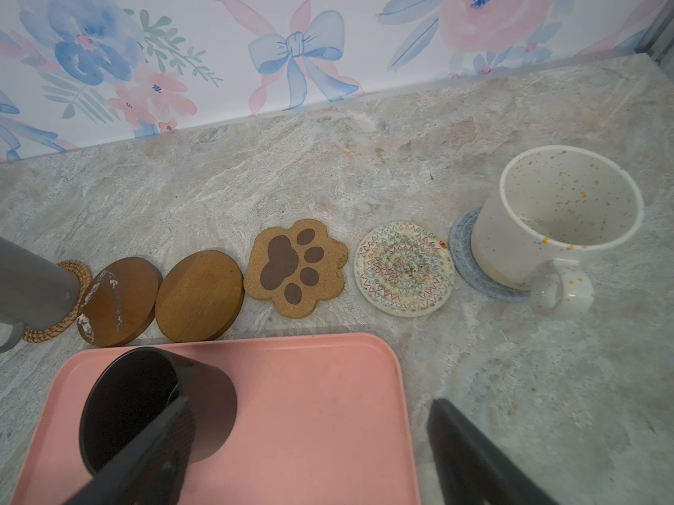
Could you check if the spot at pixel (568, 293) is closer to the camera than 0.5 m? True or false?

true

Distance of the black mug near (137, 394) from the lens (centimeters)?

approx. 23.3 cm

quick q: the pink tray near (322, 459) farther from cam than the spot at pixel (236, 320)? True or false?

false

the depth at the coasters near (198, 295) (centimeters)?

approx. 32.0 cm

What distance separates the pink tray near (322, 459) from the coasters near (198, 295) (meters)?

approx. 0.207 m

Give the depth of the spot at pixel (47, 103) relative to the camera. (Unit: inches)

approx. 17.4 in

